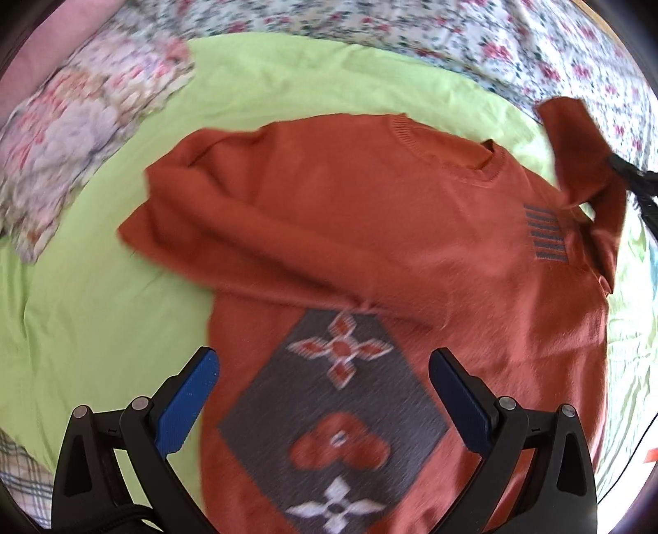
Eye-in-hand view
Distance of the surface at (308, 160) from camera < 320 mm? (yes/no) yes
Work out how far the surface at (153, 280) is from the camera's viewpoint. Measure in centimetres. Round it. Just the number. 19
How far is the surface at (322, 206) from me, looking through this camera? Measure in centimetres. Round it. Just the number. 22
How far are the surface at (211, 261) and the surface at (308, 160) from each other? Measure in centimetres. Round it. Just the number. 14
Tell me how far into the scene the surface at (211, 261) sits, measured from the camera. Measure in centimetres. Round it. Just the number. 19
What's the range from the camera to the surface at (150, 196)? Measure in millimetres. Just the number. 190
